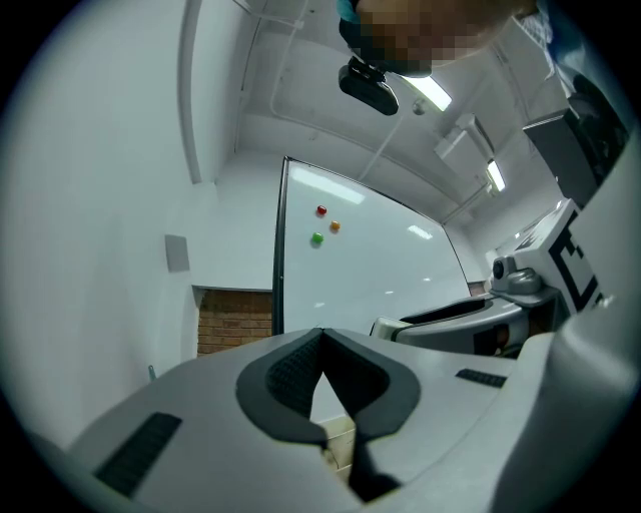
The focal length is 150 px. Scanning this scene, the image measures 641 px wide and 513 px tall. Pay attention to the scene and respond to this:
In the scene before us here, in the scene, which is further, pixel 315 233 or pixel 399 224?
pixel 399 224

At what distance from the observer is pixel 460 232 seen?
3.355m

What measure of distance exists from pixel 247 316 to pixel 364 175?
220.7 centimetres

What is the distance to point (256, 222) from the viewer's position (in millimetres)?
1140

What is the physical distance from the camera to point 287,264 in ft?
1.014

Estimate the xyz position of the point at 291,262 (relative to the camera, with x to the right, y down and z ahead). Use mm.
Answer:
(-64, 10, 315)

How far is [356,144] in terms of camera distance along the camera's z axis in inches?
64.83

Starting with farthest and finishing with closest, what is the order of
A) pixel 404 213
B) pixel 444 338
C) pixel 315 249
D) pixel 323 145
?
1. pixel 323 145
2. pixel 404 213
3. pixel 315 249
4. pixel 444 338

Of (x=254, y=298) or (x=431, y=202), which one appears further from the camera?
(x=431, y=202)

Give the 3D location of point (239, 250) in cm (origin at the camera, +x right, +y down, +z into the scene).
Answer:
(-58.2, -4.4, 99.5)

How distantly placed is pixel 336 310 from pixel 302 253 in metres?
0.142

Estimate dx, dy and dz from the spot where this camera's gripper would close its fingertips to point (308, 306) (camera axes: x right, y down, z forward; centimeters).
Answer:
(-3.4, 4.3, 17.9)

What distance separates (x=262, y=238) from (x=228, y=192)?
559 millimetres

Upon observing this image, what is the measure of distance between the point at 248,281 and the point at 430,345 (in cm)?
103.2

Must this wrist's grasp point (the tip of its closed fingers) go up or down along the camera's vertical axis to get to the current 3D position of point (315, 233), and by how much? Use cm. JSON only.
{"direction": "up", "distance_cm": 11.0}

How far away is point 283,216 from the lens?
0.359 meters

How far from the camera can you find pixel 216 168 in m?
1.096

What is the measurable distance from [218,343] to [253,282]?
0.469 m

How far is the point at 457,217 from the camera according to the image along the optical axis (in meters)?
3.111

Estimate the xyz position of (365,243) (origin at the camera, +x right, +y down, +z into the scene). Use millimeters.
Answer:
(130, -40, 448)

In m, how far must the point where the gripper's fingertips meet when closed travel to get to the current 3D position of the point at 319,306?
0.194

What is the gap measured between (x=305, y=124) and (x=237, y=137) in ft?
2.586

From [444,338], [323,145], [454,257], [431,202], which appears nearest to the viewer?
[444,338]

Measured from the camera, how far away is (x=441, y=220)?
287.8 centimetres

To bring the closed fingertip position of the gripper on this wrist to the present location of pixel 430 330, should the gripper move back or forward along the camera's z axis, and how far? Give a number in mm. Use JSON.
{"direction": "back", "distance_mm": 22}

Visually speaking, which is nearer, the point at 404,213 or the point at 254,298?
the point at 404,213

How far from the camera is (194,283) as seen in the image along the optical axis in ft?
2.560
